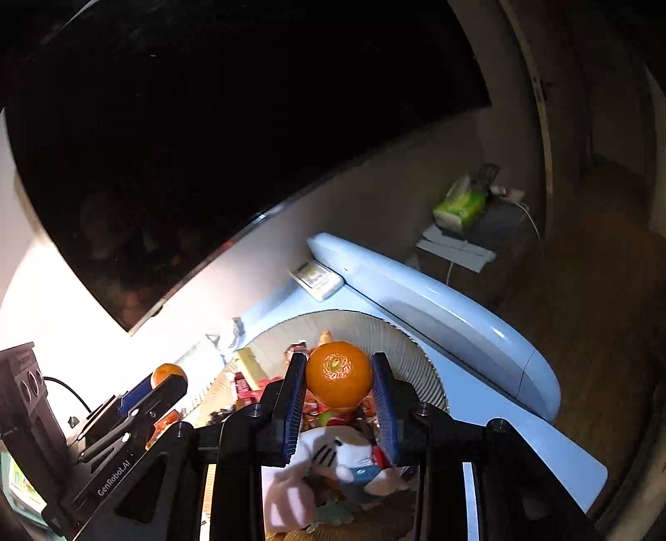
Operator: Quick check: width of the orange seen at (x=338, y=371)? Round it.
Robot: 3 centimetres
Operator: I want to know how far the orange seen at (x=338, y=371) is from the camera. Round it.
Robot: 11 centimetres
